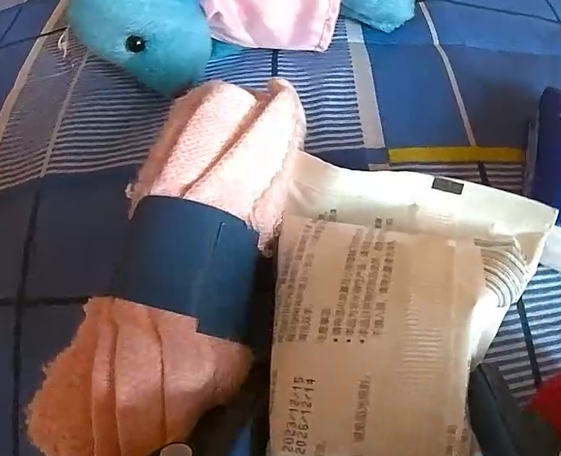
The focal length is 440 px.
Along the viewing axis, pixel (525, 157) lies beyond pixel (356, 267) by 53 millimeters.
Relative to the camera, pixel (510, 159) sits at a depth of 157 millimeters.
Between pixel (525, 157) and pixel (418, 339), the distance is 110 millimeters.
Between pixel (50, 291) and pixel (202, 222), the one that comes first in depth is pixel (202, 222).
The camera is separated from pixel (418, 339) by 92 millimeters.
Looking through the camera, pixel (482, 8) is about 211 millimeters away.
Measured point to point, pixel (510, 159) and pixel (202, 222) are 125 millimeters apart.
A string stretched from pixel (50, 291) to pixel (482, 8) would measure 256 millimeters.
